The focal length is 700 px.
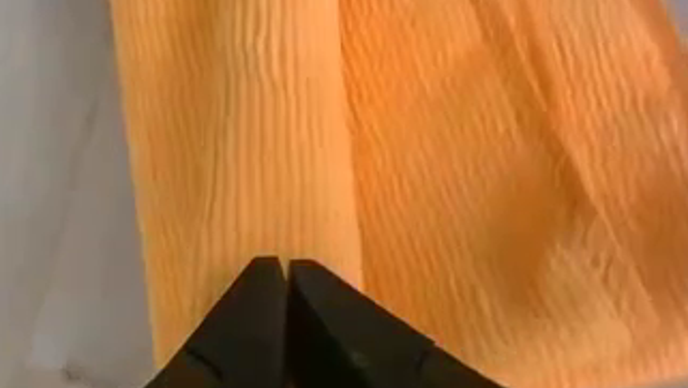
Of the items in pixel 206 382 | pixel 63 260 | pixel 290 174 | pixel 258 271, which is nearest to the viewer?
pixel 206 382

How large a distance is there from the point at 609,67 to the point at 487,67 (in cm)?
2.2

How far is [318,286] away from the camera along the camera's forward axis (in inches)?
3.69

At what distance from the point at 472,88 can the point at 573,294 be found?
4.3 cm

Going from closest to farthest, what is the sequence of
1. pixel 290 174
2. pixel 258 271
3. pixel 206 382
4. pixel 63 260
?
pixel 206 382, pixel 258 271, pixel 290 174, pixel 63 260

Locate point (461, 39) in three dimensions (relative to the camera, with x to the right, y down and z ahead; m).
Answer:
(0.023, -0.031, 0.145)

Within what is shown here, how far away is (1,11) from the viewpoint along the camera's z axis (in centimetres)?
16.5

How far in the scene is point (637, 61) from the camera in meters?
0.142

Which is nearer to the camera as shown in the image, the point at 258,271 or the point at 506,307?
the point at 258,271

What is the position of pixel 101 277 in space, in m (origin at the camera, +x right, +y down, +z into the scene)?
(-0.054, 0.019, 0.149)

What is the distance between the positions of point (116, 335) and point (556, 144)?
9.7cm

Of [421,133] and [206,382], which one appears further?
[421,133]

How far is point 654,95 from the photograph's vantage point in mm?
140

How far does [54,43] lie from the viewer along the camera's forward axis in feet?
0.532

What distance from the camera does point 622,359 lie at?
5.03 inches

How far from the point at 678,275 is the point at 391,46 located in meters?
0.066

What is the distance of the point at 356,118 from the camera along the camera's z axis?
0.462ft

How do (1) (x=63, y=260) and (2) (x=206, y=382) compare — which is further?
(1) (x=63, y=260)

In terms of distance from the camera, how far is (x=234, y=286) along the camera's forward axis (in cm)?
9.1

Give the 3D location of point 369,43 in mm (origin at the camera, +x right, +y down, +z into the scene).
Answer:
(5, -31, 145)

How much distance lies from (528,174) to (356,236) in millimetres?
34

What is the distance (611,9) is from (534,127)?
0.095 ft

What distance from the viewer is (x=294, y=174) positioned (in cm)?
12.8
